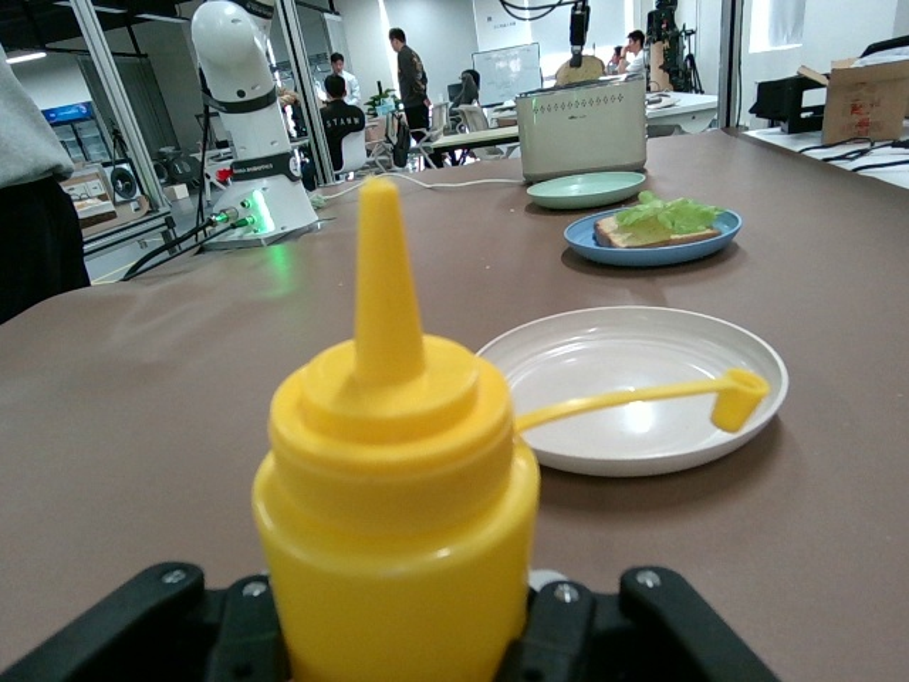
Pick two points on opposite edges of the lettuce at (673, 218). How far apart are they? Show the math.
Real size ≈ 9.1 cm
Edge pixels: (626, 209), (709, 226)
Apparent size = √((709 - 626)² + (226 - 209)²) = 85 px
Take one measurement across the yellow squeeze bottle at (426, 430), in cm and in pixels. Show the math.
Real size ≈ 3.8 cm
Edge pixels: (270, 430), (514, 430)
Apparent size = 514 - 270 = 244 px
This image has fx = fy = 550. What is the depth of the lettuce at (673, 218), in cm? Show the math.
Depth = focal length × real size / apparent size = 550 × 9.1 / 85 = 58.9 cm
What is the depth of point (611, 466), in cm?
27.4
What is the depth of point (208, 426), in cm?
41.8
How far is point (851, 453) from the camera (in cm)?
28.8
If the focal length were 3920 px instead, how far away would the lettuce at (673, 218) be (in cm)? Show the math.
Depth = focal length × real size / apparent size = 3920 × 9.1 / 85 = 419.7 cm
